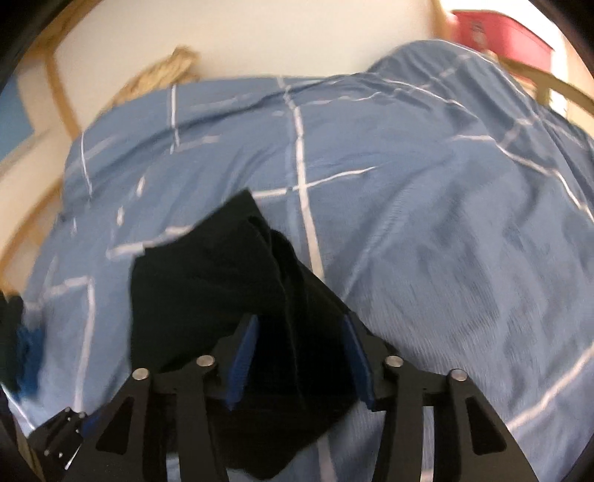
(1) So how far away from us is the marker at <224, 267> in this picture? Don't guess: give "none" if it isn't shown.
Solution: none
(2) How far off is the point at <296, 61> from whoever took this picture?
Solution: Roughly 65.8 cm
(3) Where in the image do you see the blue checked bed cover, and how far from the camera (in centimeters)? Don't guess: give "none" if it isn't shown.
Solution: <427, 223>, 16.9 cm
